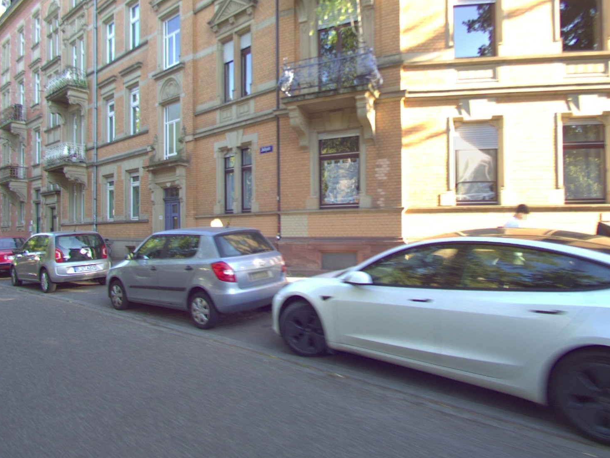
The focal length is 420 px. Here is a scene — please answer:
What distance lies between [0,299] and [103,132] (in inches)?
486

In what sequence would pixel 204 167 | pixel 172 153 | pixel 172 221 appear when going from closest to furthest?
pixel 204 167 → pixel 172 221 → pixel 172 153

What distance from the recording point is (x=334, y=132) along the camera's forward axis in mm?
11594

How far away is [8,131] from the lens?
26.9m

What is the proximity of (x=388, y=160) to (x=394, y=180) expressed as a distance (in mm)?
532

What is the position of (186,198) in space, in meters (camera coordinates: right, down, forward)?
(-4.32, -1.09, 14.89)

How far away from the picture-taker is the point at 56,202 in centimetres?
2254

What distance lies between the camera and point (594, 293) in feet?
10.1

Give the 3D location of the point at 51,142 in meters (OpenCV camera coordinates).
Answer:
(-14.70, -4.86, 23.30)

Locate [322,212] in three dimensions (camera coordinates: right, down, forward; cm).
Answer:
(46, -44, 1148)

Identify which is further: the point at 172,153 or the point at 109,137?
the point at 109,137

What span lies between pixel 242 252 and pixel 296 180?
229 inches

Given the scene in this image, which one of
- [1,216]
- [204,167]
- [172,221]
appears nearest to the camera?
[204,167]

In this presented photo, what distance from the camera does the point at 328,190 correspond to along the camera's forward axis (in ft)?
38.5

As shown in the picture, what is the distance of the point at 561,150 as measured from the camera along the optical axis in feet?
34.3

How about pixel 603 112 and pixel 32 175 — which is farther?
pixel 32 175

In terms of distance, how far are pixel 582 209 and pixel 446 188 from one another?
3.23 meters

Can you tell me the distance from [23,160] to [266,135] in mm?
22796

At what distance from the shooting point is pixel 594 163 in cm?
1100

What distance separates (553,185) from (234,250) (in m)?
8.40

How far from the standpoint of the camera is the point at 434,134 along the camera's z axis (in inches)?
420

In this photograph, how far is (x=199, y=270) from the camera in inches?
240

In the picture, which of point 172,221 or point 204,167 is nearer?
point 204,167
